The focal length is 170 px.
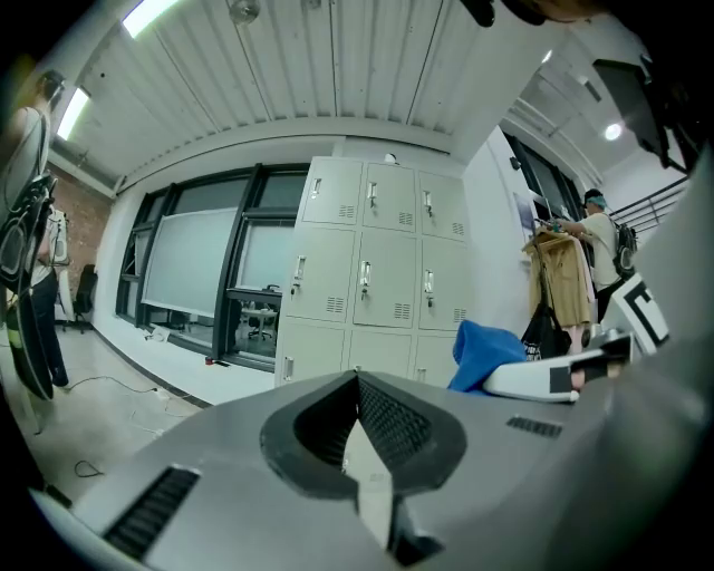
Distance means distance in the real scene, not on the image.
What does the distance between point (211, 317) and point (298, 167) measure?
1.969 m

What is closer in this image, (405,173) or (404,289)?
(404,289)

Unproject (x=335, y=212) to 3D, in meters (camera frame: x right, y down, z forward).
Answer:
(-0.103, -0.372, 0.786)

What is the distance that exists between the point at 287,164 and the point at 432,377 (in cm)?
248.2

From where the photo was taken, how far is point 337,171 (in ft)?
2.704

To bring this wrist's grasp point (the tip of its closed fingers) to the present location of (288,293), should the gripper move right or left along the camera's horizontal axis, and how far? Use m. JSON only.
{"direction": "left", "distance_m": 0.311}

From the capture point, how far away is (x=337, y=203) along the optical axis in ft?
2.602

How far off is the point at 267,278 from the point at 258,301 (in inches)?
9.82

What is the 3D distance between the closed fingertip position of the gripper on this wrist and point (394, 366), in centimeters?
67.2

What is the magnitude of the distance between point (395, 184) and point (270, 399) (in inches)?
39.68

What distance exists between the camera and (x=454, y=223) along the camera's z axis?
0.801 m

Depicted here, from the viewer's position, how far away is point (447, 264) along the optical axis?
0.766m

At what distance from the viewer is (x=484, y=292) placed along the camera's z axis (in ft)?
4.165

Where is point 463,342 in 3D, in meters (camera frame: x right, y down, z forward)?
(0.108, 0.056, 0.149)

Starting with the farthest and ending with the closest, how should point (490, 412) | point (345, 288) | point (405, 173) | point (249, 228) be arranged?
point (249, 228), point (405, 173), point (345, 288), point (490, 412)

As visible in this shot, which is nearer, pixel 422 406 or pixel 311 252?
pixel 422 406

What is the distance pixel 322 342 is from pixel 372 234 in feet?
1.779

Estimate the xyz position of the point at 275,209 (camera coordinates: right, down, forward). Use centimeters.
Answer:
(-83.7, -81.3, 154.8)

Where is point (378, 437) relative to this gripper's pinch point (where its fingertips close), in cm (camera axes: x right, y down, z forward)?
(0.5, 3.2, -3.3)

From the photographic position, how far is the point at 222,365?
125.4cm

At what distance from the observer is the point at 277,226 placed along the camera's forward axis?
5.314 ft

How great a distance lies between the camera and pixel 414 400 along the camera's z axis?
0.227ft

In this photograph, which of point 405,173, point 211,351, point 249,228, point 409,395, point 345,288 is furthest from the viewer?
point 249,228

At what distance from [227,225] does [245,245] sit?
1.290 ft

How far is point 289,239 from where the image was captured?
1596 mm

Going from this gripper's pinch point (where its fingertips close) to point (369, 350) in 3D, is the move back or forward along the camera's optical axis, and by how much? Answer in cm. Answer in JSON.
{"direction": "forward", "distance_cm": 59.0}
